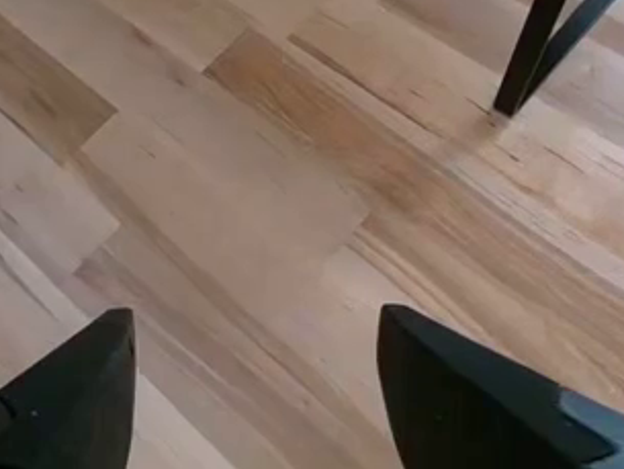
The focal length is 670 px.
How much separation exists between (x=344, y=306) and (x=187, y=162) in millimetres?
108

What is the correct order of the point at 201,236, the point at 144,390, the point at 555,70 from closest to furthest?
the point at 144,390, the point at 201,236, the point at 555,70

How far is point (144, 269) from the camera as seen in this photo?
314 mm

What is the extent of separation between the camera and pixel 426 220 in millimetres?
322

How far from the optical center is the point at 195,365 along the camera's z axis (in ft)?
0.974

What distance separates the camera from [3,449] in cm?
5.7

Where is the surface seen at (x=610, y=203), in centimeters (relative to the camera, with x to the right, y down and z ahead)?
(13.2, -1.4, 32.5)

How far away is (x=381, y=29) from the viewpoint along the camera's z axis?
14.33 inches

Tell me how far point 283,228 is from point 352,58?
0.103 m

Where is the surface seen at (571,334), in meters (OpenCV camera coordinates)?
(0.107, 0.042, 0.302)

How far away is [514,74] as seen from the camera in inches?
12.41

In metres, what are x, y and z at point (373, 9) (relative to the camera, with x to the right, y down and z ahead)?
(0.032, -0.123, 0.369)

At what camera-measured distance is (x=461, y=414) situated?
0.083 metres

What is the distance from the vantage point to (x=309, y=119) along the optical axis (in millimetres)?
344

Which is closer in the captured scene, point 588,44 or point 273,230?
point 273,230

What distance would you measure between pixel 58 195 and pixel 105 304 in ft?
0.219

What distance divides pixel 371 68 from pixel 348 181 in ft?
0.219

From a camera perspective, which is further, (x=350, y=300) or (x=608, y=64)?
(x=608, y=64)

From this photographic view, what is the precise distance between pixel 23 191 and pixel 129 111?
0.071 meters

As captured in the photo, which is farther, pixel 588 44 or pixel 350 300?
pixel 588 44

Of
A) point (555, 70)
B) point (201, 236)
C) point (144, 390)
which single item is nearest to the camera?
point (144, 390)

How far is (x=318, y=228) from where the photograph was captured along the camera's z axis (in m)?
0.322

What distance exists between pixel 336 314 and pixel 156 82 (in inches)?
6.30
